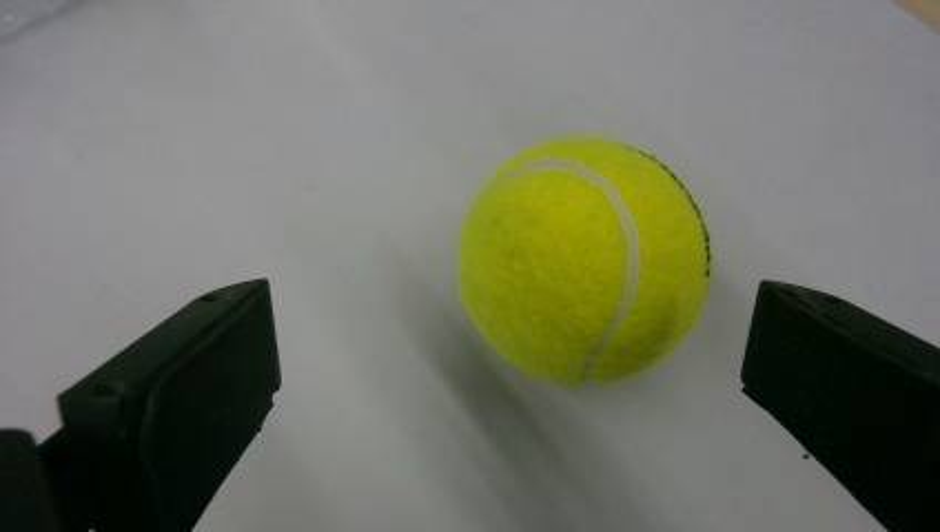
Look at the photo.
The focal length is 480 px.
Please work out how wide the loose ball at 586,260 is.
2.4 inches

